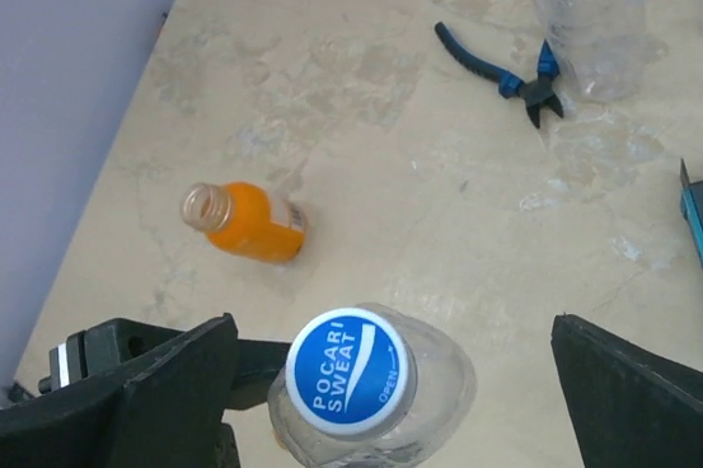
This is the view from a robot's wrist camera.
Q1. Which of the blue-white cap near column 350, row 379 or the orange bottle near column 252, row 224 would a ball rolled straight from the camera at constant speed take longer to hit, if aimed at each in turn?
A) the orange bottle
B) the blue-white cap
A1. A

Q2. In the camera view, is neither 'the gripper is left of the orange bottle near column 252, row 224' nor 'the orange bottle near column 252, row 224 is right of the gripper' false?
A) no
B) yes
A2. A

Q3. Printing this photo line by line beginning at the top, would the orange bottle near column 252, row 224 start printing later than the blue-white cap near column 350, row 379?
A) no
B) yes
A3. A

